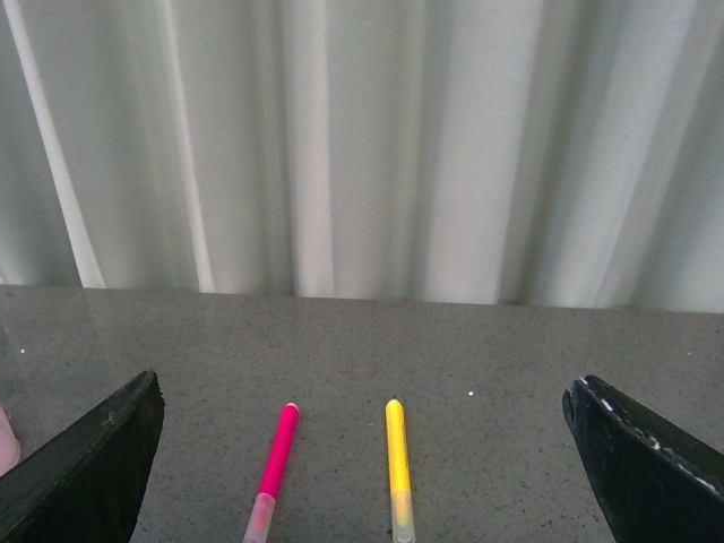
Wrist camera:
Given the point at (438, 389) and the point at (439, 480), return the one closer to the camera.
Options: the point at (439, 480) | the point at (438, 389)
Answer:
the point at (439, 480)
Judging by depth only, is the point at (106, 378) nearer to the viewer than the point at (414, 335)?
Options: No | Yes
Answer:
Yes
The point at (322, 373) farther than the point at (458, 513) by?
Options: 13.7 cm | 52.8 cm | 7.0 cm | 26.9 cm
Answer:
13.7 cm
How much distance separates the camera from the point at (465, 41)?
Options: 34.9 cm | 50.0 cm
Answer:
50.0 cm
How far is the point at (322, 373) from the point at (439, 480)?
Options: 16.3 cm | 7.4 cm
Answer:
16.3 cm
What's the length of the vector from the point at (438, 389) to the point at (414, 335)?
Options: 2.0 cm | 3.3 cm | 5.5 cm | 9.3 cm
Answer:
9.3 cm
